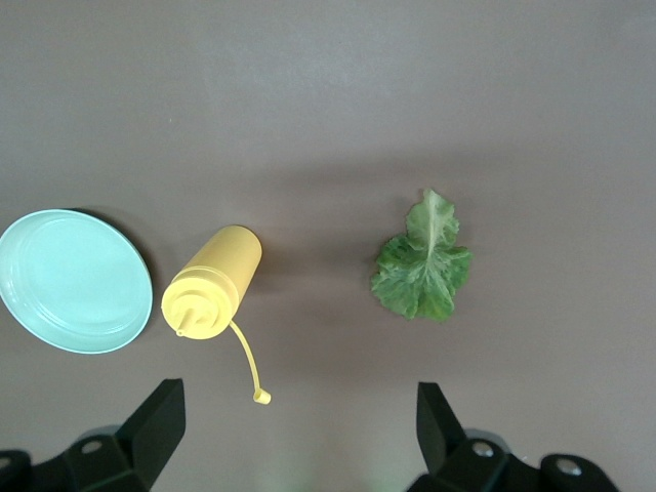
<question>If a robot correctly reported which side of the yellow squeeze bottle at column 203, row 296 the lettuce is on, what did it report, right or left?</question>
<answer>Right.</answer>
<question>Which direction, right or left from the camera's perspective, does the lettuce travel if someone pushes it directly away from the yellow squeeze bottle at column 203, row 296?</question>
<answer>Right.</answer>
